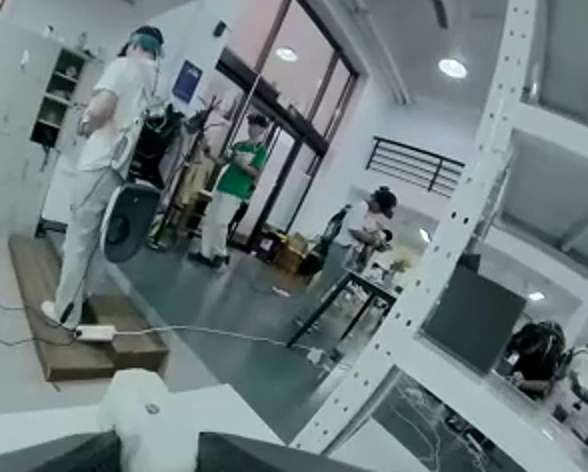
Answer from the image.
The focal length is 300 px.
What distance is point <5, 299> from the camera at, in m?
1.22 m, roughly.
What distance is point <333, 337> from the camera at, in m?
3.07 m, roughly.
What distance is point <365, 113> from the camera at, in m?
6.06 m, roughly.
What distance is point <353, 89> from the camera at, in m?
5.96 m, roughly.
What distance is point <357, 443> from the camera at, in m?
0.81 m, roughly.
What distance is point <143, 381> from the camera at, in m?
0.10 m, roughly.
